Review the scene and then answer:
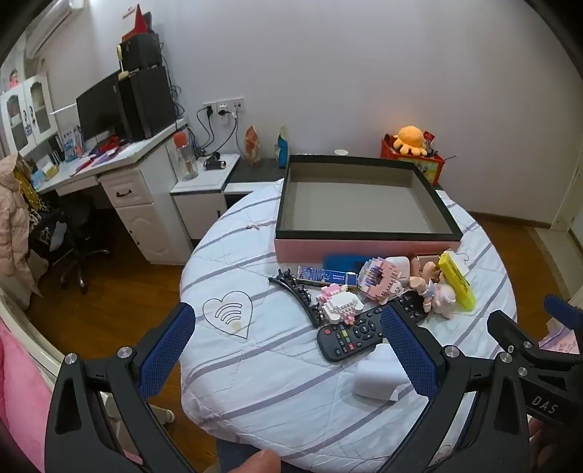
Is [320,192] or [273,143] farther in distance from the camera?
[273,143]

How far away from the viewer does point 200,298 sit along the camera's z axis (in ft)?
0.920

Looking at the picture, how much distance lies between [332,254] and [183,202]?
1019 millimetres

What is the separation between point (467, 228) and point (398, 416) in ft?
1.224

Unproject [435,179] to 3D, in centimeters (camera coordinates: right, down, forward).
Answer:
(82.3, -33.3, 100.7)

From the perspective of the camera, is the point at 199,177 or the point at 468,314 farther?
the point at 199,177

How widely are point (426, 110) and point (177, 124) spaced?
142.8 cm

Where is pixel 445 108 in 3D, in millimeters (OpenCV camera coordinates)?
(943, -773, 904)

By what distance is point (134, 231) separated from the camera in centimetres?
105.3

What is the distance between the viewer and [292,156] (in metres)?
0.446

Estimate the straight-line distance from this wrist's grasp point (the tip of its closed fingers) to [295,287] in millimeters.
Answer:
161

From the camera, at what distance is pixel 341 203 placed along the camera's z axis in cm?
41.0

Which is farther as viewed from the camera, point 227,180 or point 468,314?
point 227,180

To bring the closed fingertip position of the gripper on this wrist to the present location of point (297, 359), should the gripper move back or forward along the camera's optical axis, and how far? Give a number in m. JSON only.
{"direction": "forward", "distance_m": 0.089}

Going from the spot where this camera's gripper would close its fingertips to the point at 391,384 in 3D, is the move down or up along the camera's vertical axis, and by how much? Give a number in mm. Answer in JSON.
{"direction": "down", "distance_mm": 96}

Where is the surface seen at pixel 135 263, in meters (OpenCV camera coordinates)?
(-1.041, 0.170, 1.292)

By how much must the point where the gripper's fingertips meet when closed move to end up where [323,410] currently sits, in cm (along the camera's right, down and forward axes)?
(3.8, 13.8, 4.6)

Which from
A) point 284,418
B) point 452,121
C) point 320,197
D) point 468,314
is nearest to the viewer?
point 284,418

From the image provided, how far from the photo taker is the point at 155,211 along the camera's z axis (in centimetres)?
95.4

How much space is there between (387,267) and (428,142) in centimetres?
120.1

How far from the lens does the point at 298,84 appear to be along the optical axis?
3.187ft

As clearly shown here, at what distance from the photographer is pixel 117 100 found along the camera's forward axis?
69.9 centimetres

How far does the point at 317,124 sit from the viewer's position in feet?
3.700

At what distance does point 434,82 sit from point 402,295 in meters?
1.297

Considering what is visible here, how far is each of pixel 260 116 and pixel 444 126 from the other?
1.114 meters

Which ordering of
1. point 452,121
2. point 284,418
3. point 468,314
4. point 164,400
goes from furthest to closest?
1. point 452,121
2. point 164,400
3. point 468,314
4. point 284,418

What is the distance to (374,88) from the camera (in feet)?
3.058
